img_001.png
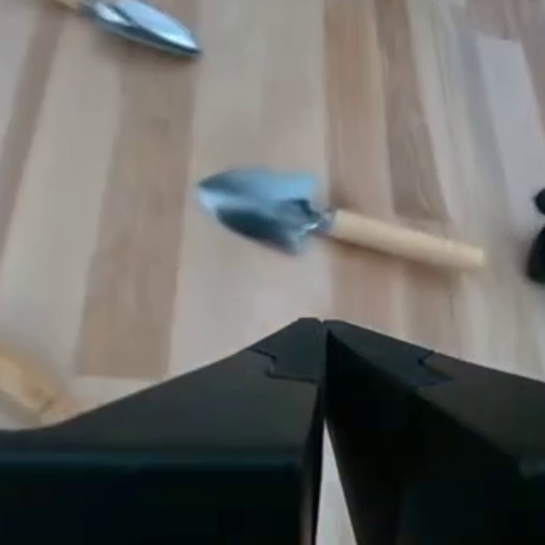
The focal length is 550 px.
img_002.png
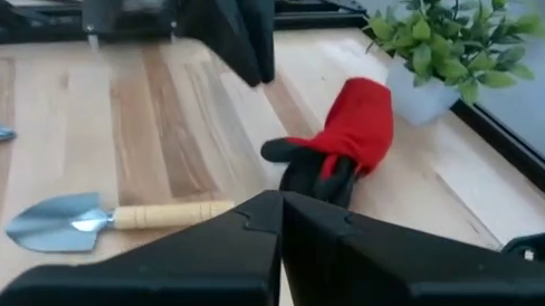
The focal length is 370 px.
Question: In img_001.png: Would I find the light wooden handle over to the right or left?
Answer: right

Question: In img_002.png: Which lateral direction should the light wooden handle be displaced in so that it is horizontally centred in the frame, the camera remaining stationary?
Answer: right

